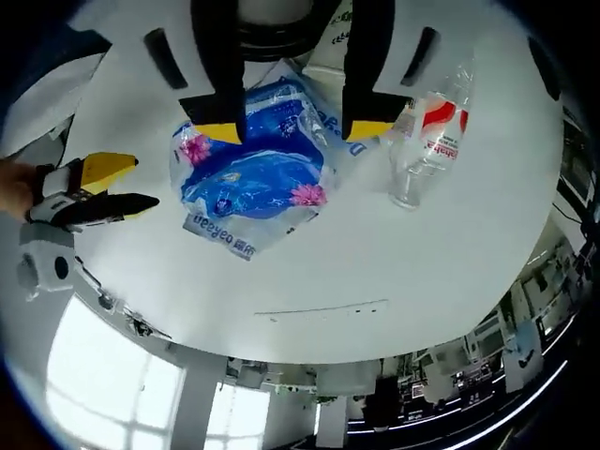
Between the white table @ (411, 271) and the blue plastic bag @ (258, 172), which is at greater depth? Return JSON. {"answer": "white table"}
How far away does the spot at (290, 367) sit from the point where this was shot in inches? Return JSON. {"answer_in": 107.0}
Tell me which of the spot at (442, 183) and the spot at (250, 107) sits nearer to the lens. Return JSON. {"answer": "spot at (250, 107)"}
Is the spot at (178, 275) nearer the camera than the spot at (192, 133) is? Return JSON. {"answer": false}
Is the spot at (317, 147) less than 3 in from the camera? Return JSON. {"answer": false}
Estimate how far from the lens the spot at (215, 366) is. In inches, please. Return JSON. {"answer_in": 46.0}
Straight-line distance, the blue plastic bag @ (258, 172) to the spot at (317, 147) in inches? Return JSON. {"answer_in": 2.1}
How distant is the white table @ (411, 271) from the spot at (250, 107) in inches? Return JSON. {"answer_in": 12.2}
